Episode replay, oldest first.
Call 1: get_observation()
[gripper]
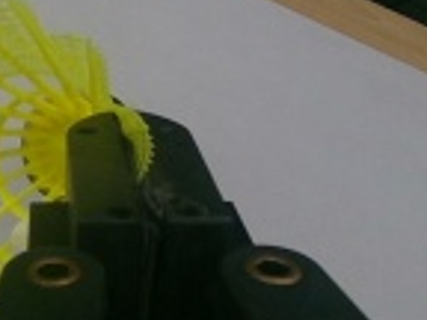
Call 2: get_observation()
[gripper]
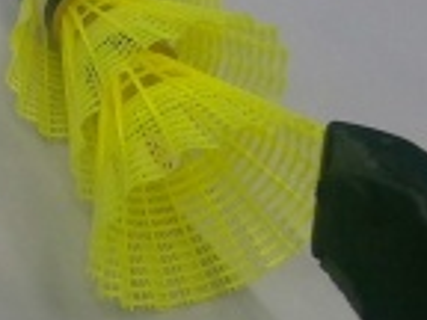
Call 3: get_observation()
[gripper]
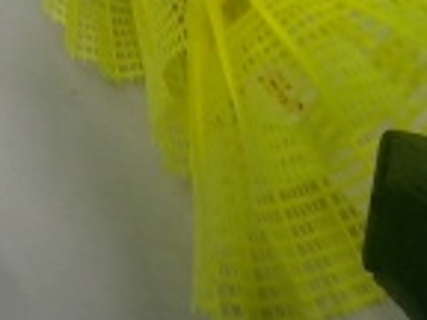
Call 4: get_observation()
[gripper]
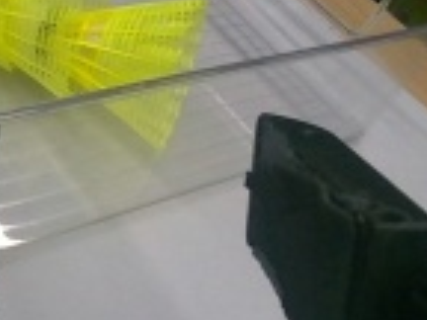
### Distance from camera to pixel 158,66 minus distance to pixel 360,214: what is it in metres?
around 0.171 m

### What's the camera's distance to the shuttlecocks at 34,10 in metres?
around 0.250 m

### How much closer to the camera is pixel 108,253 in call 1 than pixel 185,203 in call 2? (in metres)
0.103 m

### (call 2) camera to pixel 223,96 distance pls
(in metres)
around 0.152 m

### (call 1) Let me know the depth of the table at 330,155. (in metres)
around 0.278 m

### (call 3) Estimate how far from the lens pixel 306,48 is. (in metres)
around 0.100 m

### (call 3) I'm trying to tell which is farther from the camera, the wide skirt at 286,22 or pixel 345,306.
pixel 345,306

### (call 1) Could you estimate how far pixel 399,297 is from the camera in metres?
around 0.239 m

